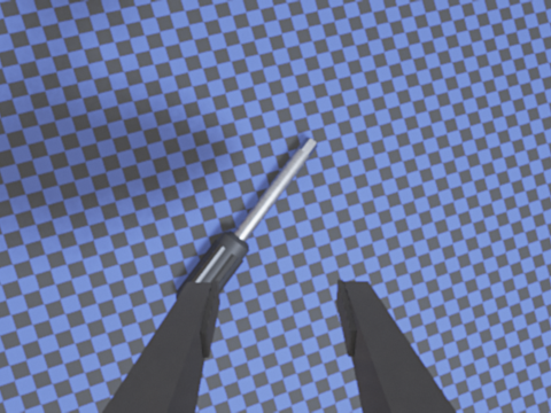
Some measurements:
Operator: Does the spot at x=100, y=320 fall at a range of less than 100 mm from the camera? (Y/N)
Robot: N
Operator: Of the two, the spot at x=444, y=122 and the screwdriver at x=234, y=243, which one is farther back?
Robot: spot at x=444, y=122
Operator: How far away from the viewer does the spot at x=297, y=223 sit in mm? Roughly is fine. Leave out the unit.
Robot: 249
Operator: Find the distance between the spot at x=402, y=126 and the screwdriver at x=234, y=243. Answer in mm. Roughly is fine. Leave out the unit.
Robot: 140
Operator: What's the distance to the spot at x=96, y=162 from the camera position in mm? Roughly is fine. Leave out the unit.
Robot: 232
